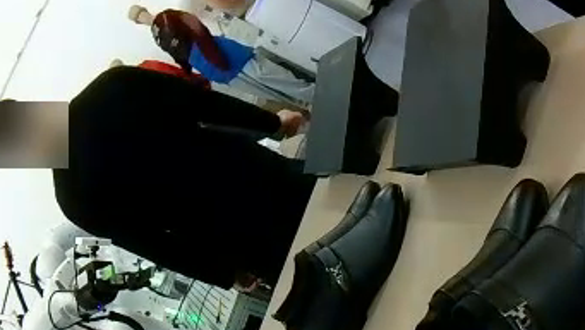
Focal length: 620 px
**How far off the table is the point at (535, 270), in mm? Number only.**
62

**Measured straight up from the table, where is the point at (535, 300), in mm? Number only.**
63

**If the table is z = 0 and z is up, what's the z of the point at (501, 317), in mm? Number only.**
85

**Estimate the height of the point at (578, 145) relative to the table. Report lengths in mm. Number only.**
0

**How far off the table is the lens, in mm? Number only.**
401

